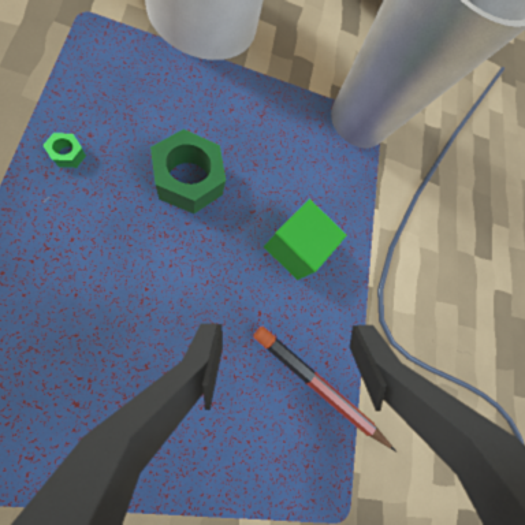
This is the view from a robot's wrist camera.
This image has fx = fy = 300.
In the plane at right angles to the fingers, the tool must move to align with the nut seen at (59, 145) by 12.5 cm left and 6.9 cm up.
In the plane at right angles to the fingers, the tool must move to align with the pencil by 2.3 cm right and 5.8 cm down.
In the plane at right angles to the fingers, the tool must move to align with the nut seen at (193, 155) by 5.2 cm left and 6.4 cm up.
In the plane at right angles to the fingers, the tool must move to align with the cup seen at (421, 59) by 6.9 cm right and 10.9 cm up.
